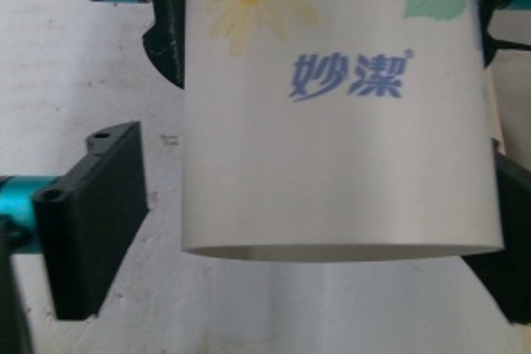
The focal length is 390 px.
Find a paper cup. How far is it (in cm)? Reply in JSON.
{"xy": [337, 106], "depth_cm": 5.1}
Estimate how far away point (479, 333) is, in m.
0.17
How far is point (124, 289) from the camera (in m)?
0.17
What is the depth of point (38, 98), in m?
0.20
